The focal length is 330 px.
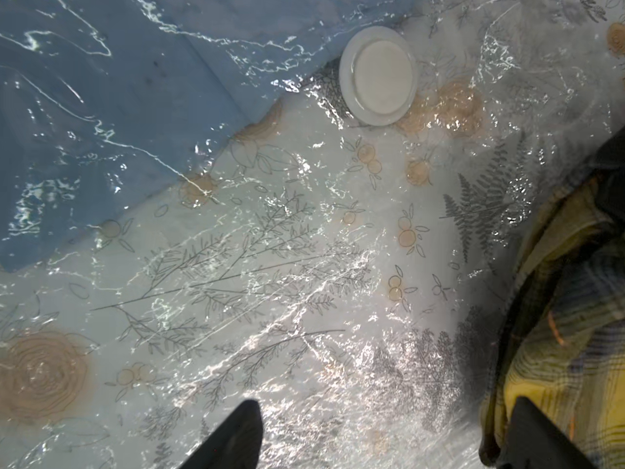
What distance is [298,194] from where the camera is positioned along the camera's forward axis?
0.215 metres

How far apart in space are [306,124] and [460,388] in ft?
0.673

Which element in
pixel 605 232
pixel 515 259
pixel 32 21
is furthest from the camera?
pixel 515 259

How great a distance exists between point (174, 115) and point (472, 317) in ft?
0.758

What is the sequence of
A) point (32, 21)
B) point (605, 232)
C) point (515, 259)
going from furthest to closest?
point (515, 259) > point (32, 21) > point (605, 232)

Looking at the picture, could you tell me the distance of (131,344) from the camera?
0.208 m

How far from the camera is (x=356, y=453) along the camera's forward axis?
0.722 ft

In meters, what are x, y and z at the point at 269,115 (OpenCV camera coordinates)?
(-0.025, -0.069, 0.213)

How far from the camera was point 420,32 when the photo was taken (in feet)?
0.729

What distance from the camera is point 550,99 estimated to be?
0.233 meters

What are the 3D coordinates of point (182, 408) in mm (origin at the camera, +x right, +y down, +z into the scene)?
(-71, 93, 210)

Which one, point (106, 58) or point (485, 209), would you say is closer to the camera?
point (106, 58)

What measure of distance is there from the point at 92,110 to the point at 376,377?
223 millimetres

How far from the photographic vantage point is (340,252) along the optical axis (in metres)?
0.218

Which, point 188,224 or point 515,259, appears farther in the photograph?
point 515,259

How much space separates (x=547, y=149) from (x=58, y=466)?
365 mm

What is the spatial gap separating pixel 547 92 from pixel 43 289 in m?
0.353

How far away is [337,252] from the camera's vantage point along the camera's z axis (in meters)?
0.218

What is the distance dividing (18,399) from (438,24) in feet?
1.067

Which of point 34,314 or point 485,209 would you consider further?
point 485,209

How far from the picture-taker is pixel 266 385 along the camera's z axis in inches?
8.46

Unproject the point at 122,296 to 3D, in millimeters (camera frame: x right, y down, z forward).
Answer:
(-101, 32, 207)

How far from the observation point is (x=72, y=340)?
205 millimetres
